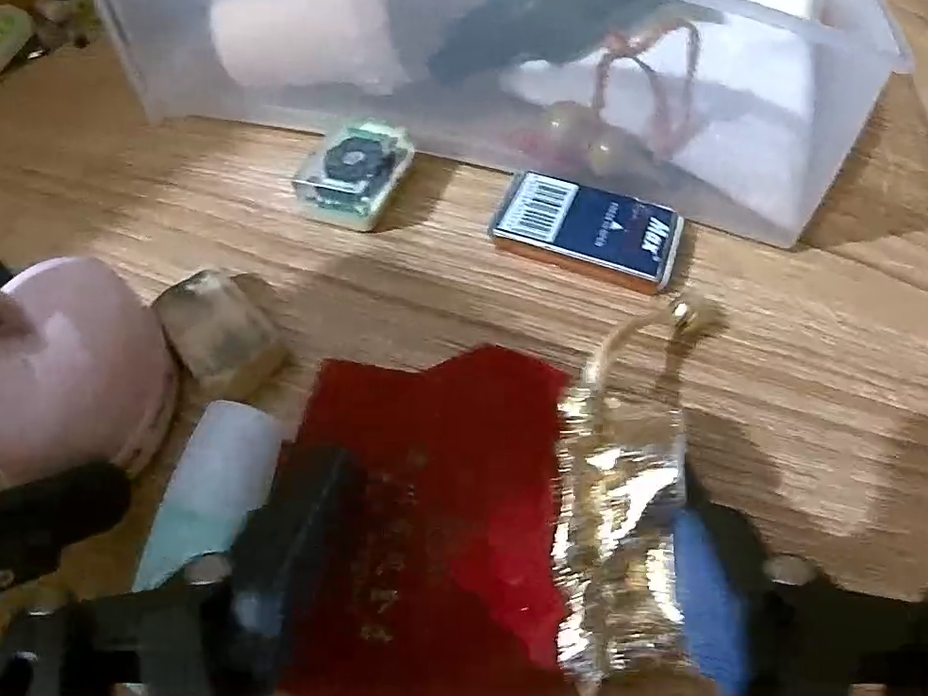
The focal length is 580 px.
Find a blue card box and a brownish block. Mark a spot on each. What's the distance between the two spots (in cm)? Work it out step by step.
Blue card box: pixel (588, 237), depth ≈ 15.5 cm
Brownish block: pixel (221, 325), depth ≈ 13.7 cm
Difference across the image ≈ 9.8 cm
Depth difference = 15.5 - 13.7 = 1.8 cm
Distance = sqrt(difference across the image^2 + depth difference^2) = sqrt(9.8^2 + 1.8^2) = 10.0 cm
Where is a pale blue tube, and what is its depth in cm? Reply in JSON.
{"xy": [209, 488], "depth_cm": 11.0}
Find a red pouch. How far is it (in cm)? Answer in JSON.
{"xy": [436, 534], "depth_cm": 10.8}
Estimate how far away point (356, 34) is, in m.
0.149
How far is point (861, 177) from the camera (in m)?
0.180
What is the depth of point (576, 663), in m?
0.093
